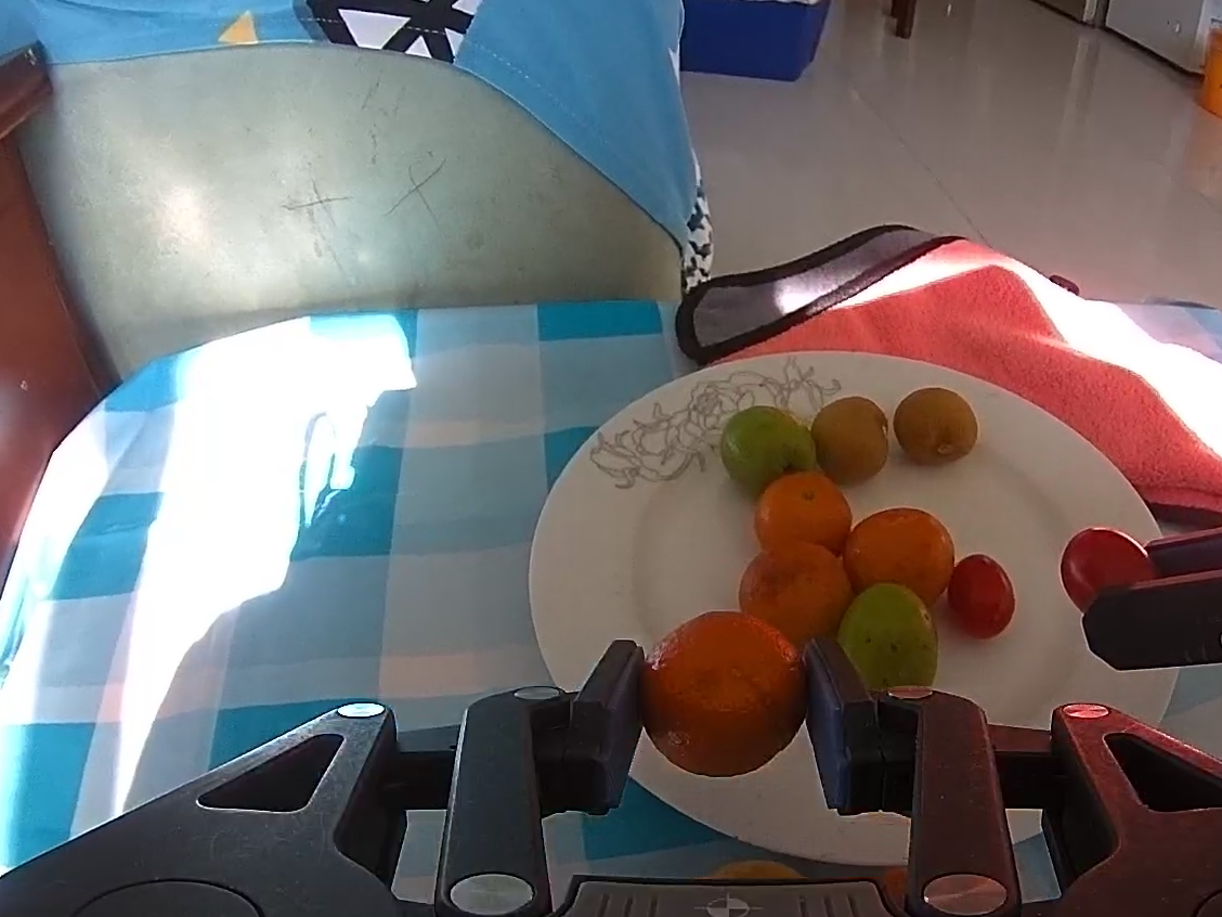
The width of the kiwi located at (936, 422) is 0.029 m.
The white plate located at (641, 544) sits 0.253 m from the camera.
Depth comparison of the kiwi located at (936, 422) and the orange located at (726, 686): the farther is the kiwi.
